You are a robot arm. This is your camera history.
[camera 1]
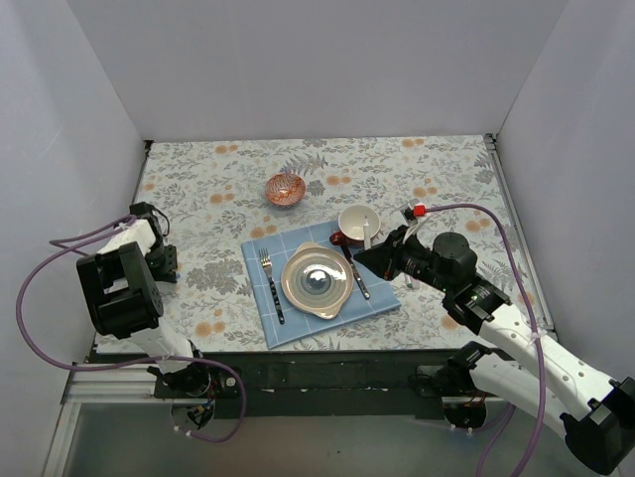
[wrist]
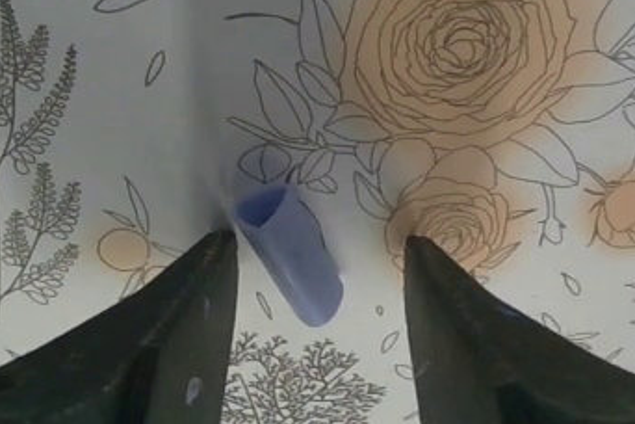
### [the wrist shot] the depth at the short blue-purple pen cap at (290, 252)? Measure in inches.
The camera is 5.7 inches from the short blue-purple pen cap at (290, 252).

